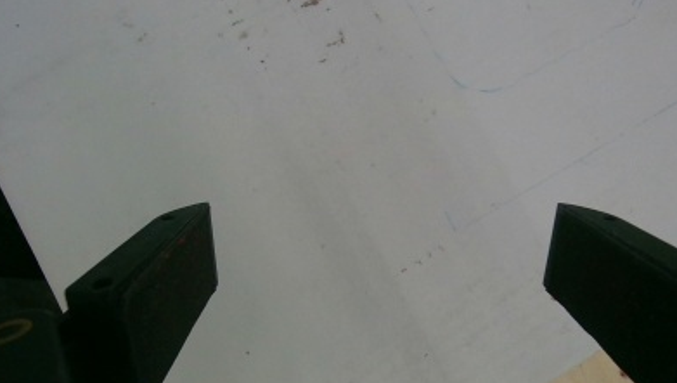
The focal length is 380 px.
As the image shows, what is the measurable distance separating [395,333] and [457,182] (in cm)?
11.1

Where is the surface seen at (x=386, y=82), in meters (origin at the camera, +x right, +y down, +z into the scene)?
(0.034, -0.077, 0.265)

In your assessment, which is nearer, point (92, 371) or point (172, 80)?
point (92, 371)

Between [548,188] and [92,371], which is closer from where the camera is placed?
[92,371]

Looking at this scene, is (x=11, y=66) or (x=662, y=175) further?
(x=662, y=175)

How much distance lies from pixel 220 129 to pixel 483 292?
0.211 meters

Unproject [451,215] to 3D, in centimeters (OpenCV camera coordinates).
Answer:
(7.8, 1.7, 25.9)

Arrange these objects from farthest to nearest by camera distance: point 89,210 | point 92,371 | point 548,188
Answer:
point 548,188
point 89,210
point 92,371

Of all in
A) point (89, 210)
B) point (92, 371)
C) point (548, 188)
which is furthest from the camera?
point (548, 188)

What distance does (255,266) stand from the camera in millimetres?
248

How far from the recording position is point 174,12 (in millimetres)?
260

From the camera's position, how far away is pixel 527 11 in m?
0.277

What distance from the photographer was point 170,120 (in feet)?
0.829

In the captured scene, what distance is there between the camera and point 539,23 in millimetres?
277

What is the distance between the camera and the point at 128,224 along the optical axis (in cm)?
24.5

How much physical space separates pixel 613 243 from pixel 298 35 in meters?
0.240

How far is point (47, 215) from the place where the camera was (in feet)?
0.795

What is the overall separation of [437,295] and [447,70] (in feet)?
0.520

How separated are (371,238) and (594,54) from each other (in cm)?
21.7

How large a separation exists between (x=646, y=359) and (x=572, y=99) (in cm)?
25.7

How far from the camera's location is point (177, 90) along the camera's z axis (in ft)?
0.836

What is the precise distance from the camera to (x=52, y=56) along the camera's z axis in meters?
0.252

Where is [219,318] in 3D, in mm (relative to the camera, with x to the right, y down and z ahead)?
(-77, 82, 243)
